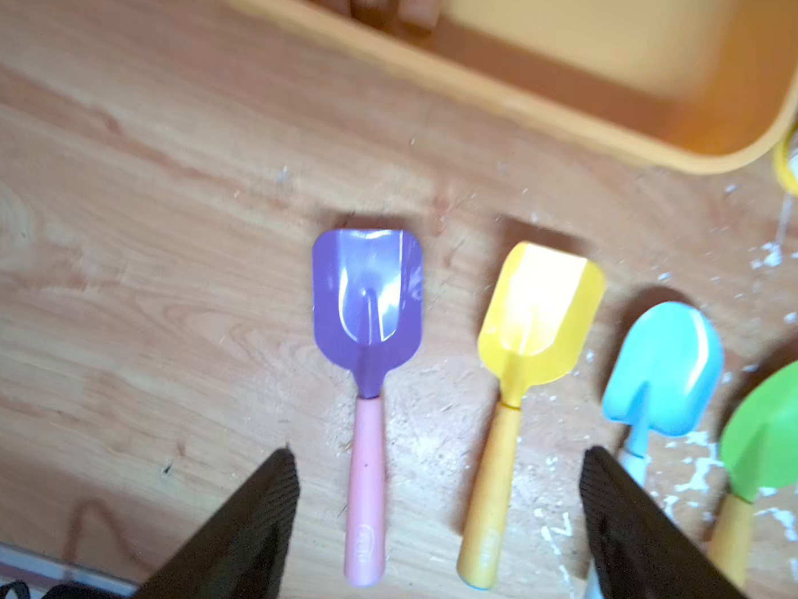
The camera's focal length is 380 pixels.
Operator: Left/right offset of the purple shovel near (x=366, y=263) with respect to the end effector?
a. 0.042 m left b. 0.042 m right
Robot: a. 0.042 m left
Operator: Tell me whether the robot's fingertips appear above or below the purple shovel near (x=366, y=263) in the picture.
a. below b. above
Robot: a. below
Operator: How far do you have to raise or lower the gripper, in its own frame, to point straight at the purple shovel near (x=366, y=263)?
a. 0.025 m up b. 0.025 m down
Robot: b. 0.025 m down
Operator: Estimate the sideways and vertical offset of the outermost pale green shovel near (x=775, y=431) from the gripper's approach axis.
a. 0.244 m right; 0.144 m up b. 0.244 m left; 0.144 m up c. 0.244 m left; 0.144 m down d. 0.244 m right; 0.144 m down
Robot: d. 0.244 m right; 0.144 m down
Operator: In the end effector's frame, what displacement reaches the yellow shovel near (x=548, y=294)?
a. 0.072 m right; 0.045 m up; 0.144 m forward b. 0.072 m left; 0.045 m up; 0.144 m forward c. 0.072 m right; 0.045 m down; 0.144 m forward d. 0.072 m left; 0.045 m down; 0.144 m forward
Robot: c. 0.072 m right; 0.045 m down; 0.144 m forward
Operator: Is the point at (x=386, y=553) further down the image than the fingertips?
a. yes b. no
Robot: a. yes
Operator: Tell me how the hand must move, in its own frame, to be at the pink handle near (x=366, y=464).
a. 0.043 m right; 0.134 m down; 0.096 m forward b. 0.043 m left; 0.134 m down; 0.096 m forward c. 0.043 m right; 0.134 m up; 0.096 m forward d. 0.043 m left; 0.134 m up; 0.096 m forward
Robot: b. 0.043 m left; 0.134 m down; 0.096 m forward
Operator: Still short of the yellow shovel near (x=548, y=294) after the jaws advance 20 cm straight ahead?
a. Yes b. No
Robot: b. No
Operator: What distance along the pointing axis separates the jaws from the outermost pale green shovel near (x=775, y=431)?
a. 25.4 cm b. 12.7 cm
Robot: b. 12.7 cm
